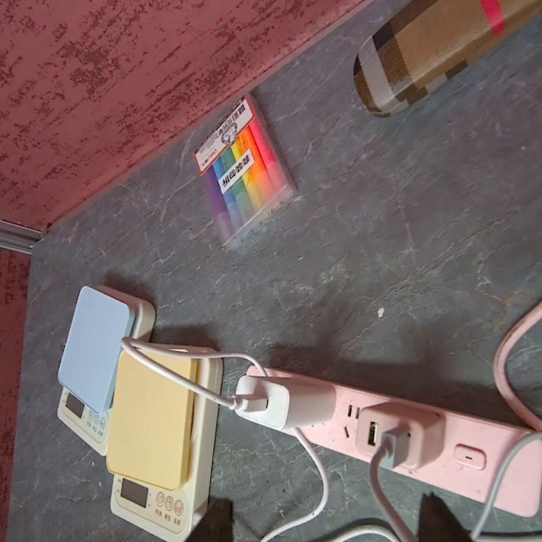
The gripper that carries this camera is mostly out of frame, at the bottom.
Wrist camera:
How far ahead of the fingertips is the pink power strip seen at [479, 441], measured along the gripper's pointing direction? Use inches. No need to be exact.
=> Approximately 4 in.
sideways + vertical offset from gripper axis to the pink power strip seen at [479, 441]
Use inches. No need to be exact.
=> Move the gripper 4 in to the right and 3 in down.
